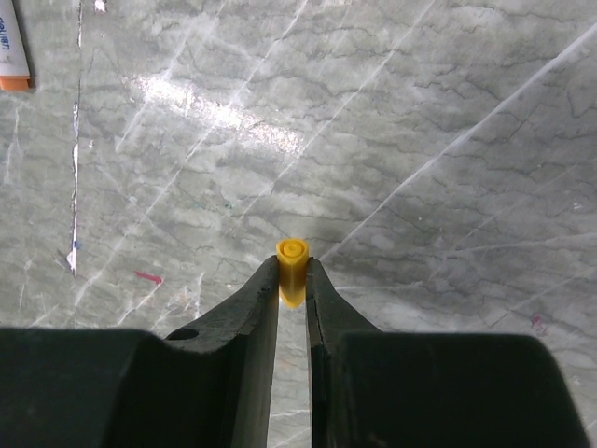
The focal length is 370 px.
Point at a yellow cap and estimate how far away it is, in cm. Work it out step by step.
Position in the image: (291, 251)
Edge pixels: (292, 239), (292, 307)
Apparent size = 307 - 239 = 68 px
True size: about 2.9 cm
Distance = focal length * true size / apparent size = 370 * 2.9 / 68 = 15.8 cm
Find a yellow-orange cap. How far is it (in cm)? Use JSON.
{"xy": [21, 83], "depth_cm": 16.3}
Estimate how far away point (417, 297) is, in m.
0.169
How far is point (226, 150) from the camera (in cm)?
16.0
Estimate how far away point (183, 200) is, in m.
0.176
